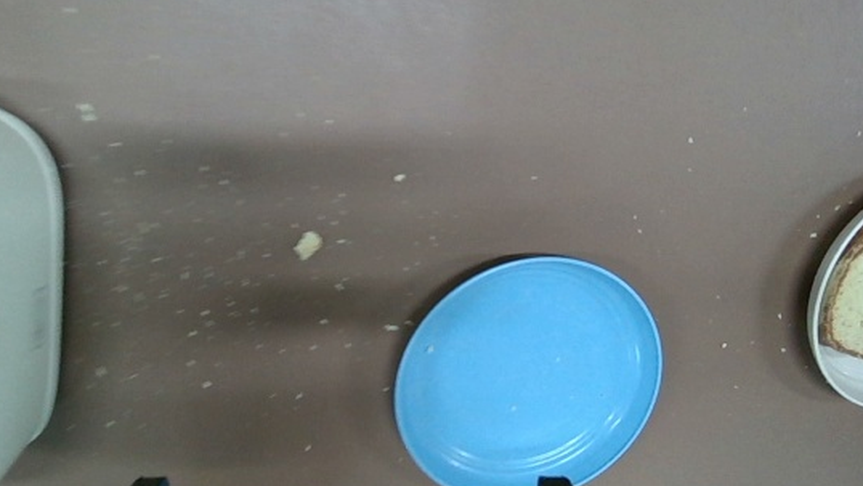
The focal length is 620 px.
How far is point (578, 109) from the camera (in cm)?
41.4
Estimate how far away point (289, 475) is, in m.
0.47
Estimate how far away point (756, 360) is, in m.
0.50
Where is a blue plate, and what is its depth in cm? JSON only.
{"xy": [530, 372], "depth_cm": 46.4}
